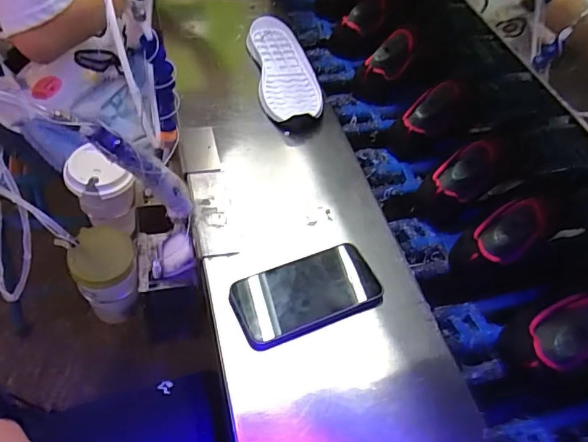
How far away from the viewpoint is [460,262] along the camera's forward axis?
0.653 m

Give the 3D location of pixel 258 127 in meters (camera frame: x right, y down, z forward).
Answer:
(-0.054, -0.140, 0.721)

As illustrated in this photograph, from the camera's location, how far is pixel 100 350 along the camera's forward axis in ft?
4.163

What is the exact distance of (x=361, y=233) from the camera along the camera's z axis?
62.1cm

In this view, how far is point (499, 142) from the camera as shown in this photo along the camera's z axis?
0.708 m

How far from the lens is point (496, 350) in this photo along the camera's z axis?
1.931 ft

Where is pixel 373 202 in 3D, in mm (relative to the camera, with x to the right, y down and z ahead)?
(109, -25, 662)

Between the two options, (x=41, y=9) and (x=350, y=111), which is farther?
(x=350, y=111)

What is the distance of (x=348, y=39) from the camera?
963 mm

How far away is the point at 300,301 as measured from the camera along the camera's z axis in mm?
530

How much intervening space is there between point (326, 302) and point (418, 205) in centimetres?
26.5

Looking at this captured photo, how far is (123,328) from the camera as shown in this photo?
1.275 m

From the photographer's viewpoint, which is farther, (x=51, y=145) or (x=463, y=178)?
(x=51, y=145)

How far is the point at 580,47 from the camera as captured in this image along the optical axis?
760 millimetres

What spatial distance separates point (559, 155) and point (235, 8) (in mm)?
686

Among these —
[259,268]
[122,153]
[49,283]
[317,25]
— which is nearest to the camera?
[122,153]

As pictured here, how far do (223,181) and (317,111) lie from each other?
20.0 cm

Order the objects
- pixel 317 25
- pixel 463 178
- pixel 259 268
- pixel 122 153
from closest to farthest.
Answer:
pixel 122 153, pixel 259 268, pixel 463 178, pixel 317 25

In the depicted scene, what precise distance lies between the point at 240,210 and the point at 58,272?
84.1cm

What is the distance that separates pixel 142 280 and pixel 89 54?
0.392 m

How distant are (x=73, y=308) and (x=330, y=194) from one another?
2.974ft

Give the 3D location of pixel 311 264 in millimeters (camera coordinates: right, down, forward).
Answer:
(21, 51, 565)
